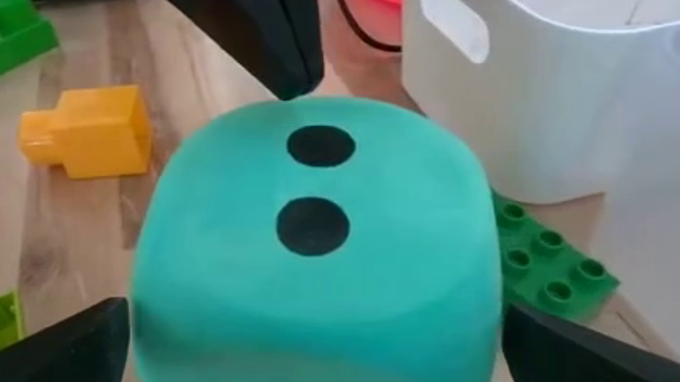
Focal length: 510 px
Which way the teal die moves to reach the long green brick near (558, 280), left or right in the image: right.
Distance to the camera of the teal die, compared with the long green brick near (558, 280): closer.
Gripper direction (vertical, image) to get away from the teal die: down.
